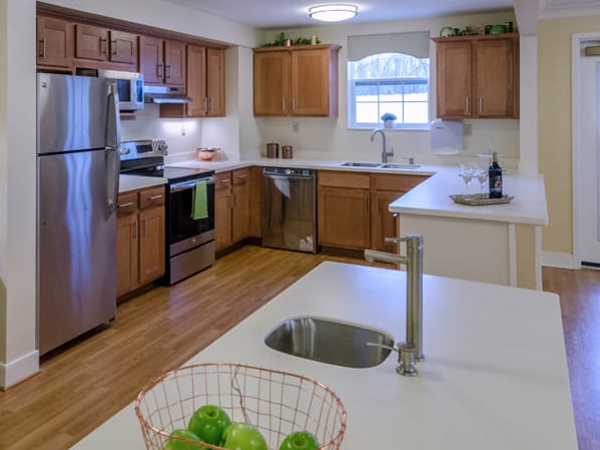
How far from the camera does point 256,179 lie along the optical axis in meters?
6.33

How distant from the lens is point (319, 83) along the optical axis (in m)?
6.29

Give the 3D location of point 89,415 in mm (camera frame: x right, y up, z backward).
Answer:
(-1011, -917, -2733)

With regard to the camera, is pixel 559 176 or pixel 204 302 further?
pixel 559 176

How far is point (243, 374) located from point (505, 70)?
5039 millimetres

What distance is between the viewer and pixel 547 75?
566cm

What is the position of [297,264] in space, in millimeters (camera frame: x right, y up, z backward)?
(-29, -379, -5743)

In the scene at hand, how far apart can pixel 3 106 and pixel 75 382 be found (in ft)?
4.94

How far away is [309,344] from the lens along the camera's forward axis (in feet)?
5.70

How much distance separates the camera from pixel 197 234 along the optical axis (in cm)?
520

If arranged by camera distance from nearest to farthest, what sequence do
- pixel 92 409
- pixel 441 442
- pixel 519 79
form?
pixel 441 442 → pixel 92 409 → pixel 519 79

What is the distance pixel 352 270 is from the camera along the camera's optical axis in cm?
228

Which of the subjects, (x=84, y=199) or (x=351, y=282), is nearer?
(x=351, y=282)

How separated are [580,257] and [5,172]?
508 cm

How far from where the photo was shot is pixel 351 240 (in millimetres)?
6008

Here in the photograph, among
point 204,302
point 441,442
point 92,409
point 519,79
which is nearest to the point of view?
point 441,442

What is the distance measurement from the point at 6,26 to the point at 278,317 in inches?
86.8

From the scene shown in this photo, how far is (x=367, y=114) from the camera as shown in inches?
259

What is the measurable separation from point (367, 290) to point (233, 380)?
895 millimetres

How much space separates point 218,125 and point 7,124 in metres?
3.67

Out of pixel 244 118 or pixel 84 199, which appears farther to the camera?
pixel 244 118

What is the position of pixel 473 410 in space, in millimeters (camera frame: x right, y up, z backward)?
(339, -367, -1213)

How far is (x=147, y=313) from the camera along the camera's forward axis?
165 inches
